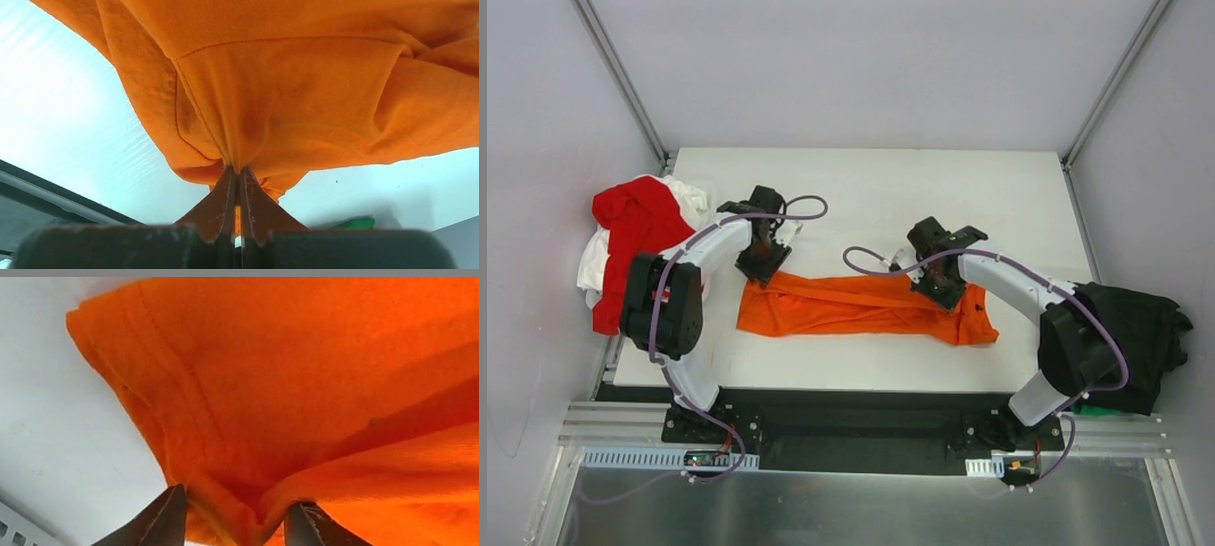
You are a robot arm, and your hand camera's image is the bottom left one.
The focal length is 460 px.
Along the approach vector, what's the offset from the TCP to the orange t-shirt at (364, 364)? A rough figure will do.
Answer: Roughly 0.04m.
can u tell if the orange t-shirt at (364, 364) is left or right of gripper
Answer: Going by the photo, right.
